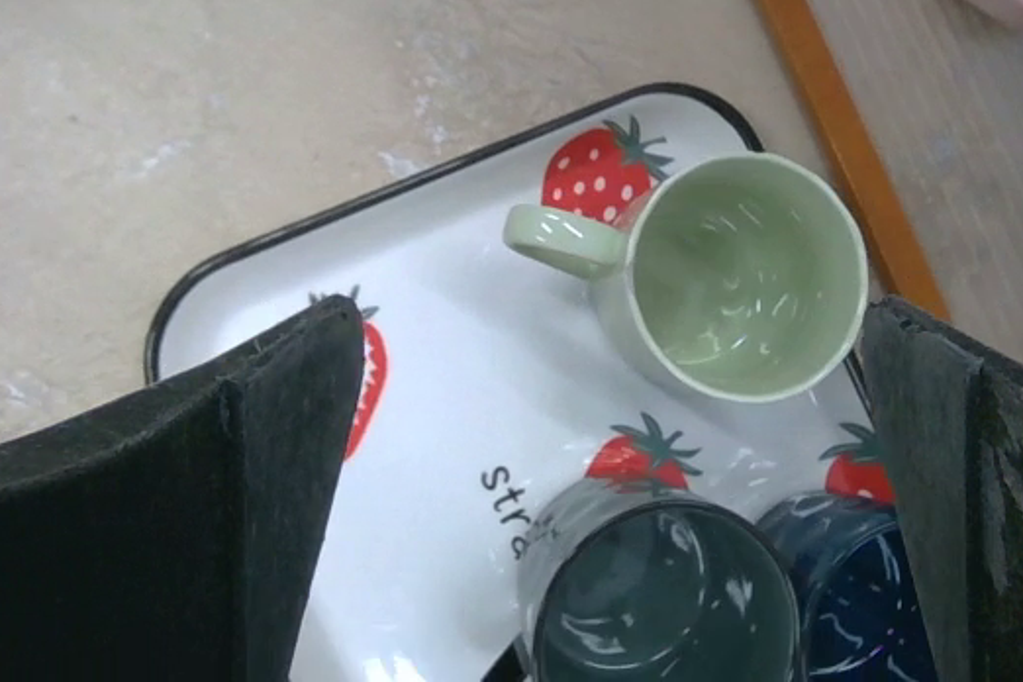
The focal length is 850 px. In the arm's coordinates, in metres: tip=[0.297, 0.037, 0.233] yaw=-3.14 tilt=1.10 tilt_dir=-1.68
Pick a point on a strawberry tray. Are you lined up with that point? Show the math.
Strawberry tray: pixel (504, 406)
Spot straight below the gripper: (512, 357)
Offset right in the picture ≈ -0.003 m
Offset up in the picture ≈ -0.020 m
Picture right, in the arm's axes = (cos(yaw), sin(yaw)) = (cos(-3.14), sin(-3.14)) = (-1.000, -0.002)
Picture up, in the arm's axes = (-sin(yaw), cos(yaw)) = (0.002, -1.000)
Move = offset right × picture right + offset up × picture up = -0.003 × (-1.000, -0.002) + (-0.020) × (0.002, -1.000) = (0.003, 0.020) m
Target = tip + move = (0.297, 0.037) + (0.003, 0.020) = (0.300, 0.057) m
Length of the move = √(0.003² + 0.020²) = 0.02022 m
Lined up (within 0.02 m)? 0.02022 ≥ 0.02, so no
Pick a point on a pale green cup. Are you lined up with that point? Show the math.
Pale green cup: pixel (724, 271)
Spot straight below the gripper: (512, 357)
Offset right in the picture ≈ 0.091 m
Offset up in the picture ≈ 0.038 m
Picture right, in the arm's axes = (cos(yaw), sin(yaw)) = (cos(-3.14), sin(-3.14)) = (-1.000, -0.002)
Picture up, in the arm's axes = (-sin(yaw), cos(yaw)) = (0.002, -1.000)
Move = offset right × picture right + offset up × picture up = 0.091 × (-1.000, -0.002) + 0.038 × (0.002, -1.000) = (-0.091, -0.038) m
Target = tip + move = (0.297, 0.037) + (-0.091, -0.038) = (0.206, -0.001) m
Length of the move = √((-0.091)² + (-0.038)²) = 0.099 m
Lined up (within 0.02 m)? 0.099 ≥ 0.02, so no
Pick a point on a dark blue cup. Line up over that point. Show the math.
Dark blue cup: pixel (833, 534)
Spot straight below the gripper: (512, 357)
Offset right in the picture ≈ 0.112 m
Offset up in the picture ≈ -0.065 m
Picture right, in the arm's axes = (cos(yaw), sin(yaw)) = (cos(-3.14), sin(-3.14)) = (-1.000, -0.002)
Picture up, in the arm's axes = (-sin(yaw), cos(yaw)) = (0.002, -1.000)
Move = offset right × picture right + offset up × picture up = 0.112 × (-1.000, -0.002) + (-0.065) × (0.002, -1.000) = (-0.112, 0.065) m
Target = tip + move = (0.297, 0.037) + (-0.112, 0.065) = (0.185, 0.102) m
Length of the move = √((-0.112)² + 0.065²) = 0.129 m
Lined up before moving (within 0.02 m)? 0.129 ≥ 0.02, so no
